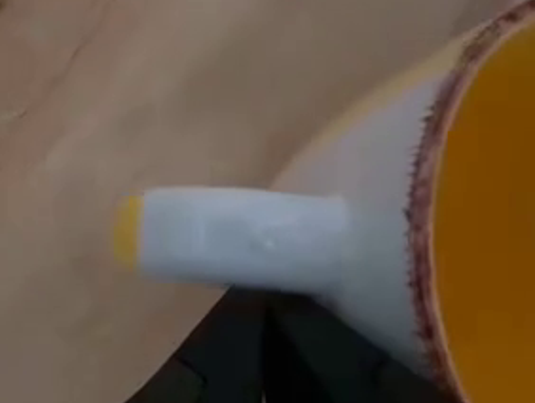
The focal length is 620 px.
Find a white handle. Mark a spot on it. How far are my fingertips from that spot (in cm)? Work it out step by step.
Where the fingertips would meet: at (266, 314), depth ≈ 11.0 cm
White handle: at (228, 236), depth ≈ 9.4 cm
Ahead = object depth − fingertip depth = 9.4 − 11.0 = -1.6 cm
Right of the fingertips ≈ -0.7 cm
Down from the fingertips ≈ -1.4 cm
Distance = √(ahead² + right² + down²) = √((-1.6)² + (-0.7)² + (-1.4)²) = 2.2 cm
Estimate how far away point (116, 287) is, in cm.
16.8
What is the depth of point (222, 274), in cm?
9.5
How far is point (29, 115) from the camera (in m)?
0.17
